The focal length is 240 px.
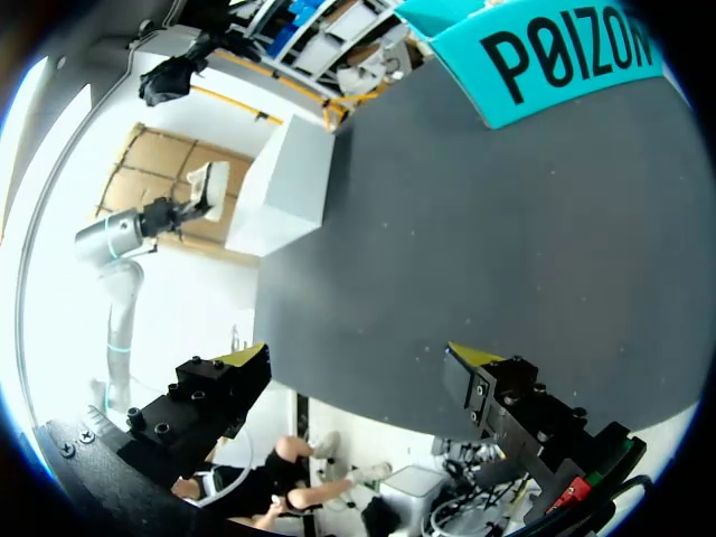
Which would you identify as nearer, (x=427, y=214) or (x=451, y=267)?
(x=451, y=267)

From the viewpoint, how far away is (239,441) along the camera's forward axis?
3.893ft

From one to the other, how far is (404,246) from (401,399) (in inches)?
8.12

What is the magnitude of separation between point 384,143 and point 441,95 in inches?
5.92

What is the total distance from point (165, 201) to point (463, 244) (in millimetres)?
534

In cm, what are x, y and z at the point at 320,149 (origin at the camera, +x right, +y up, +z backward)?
(-9.7, 29.7, -55.0)

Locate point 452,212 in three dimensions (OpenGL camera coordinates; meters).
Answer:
(0.118, 0.067, -0.276)

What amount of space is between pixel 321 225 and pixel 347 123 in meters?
0.304

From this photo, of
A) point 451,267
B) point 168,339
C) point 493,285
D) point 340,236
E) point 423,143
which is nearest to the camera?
point 493,285

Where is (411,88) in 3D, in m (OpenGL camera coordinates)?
(0.113, 0.377, -0.394)

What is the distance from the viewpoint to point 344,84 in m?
1.946

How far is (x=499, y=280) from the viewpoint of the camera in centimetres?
21.3

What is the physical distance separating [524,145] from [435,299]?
222 mm

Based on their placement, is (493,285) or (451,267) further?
(451,267)

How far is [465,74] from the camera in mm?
175

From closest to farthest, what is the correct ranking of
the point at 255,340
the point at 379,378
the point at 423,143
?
the point at 379,378 < the point at 423,143 < the point at 255,340

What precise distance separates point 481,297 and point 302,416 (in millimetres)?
1830

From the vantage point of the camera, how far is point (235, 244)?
0.648 meters

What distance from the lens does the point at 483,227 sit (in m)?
0.238

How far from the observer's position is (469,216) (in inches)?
10.08

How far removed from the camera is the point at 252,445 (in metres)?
1.228

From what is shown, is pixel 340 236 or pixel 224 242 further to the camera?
pixel 224 242

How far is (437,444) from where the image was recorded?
699mm
